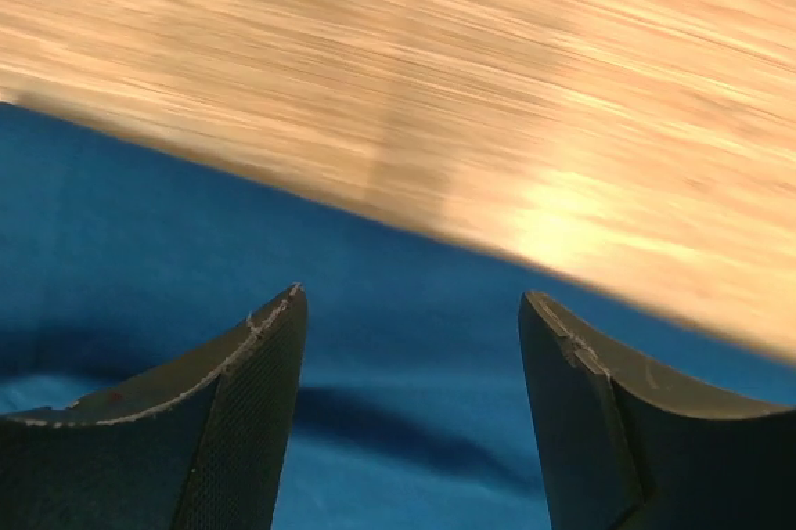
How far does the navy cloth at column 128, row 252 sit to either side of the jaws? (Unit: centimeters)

Left by 9.7 cm

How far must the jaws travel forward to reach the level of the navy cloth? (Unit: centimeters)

3.1 cm

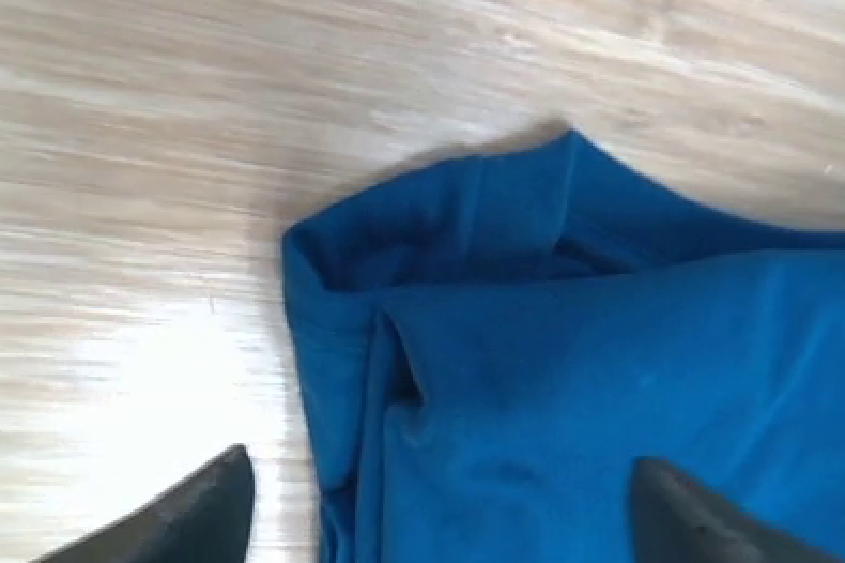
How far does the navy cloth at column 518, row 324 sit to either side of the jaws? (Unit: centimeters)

Right by 1.5 cm

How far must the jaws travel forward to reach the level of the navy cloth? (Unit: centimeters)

4.3 cm

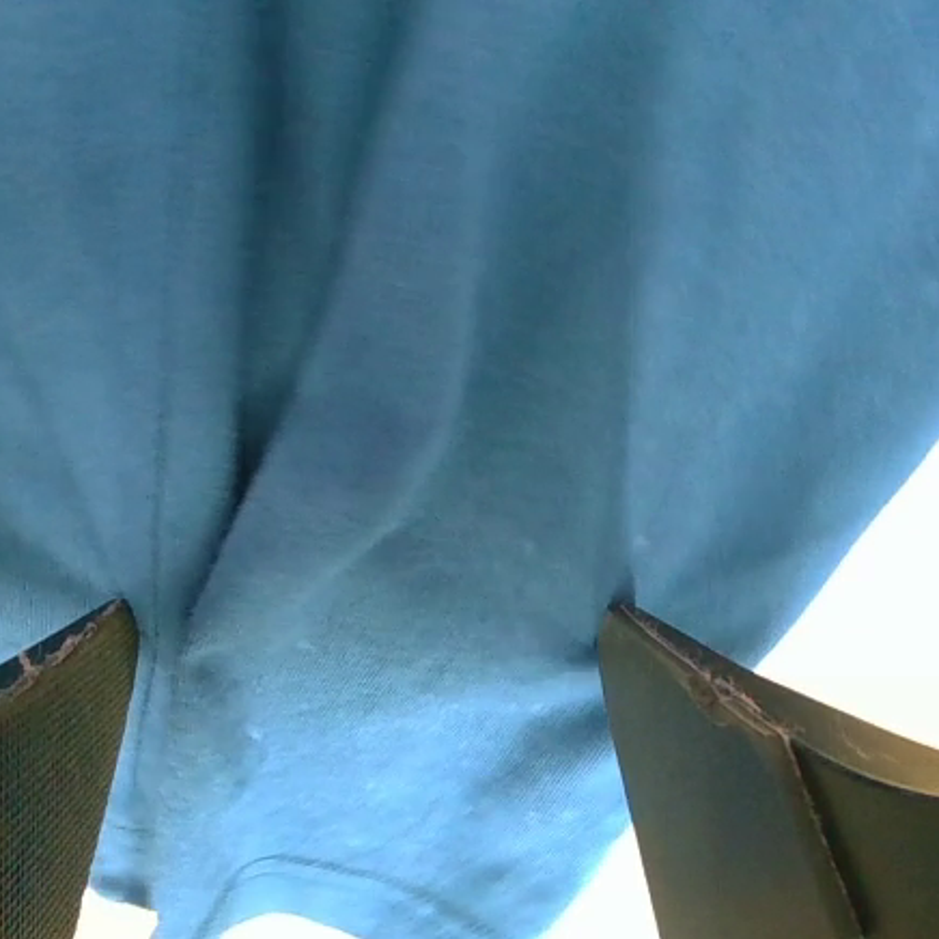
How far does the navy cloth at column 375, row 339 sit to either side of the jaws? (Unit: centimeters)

Right by 0.1 cm

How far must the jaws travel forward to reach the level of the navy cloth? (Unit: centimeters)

0.6 cm

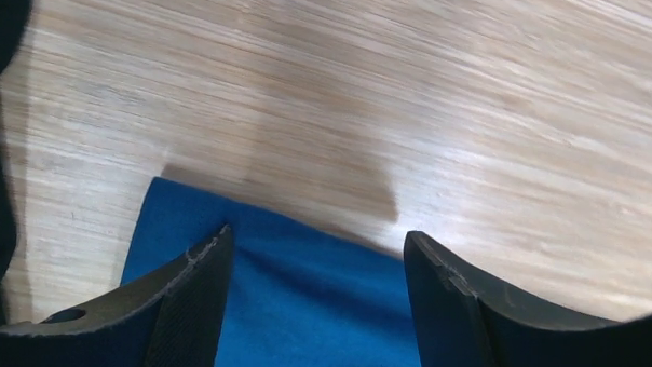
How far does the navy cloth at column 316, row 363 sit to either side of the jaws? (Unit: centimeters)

Left by 0.3 cm

